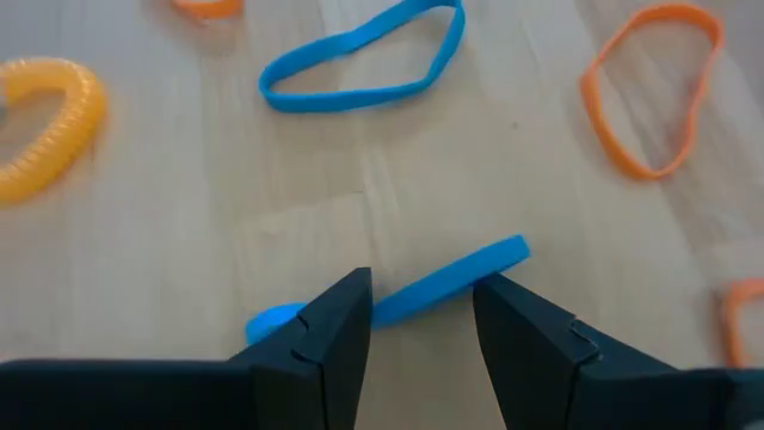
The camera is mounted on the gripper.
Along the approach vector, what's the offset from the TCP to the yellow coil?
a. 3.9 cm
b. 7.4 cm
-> a
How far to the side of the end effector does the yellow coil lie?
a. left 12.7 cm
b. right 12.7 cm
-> a
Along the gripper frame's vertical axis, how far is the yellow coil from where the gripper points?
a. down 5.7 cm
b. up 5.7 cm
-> b
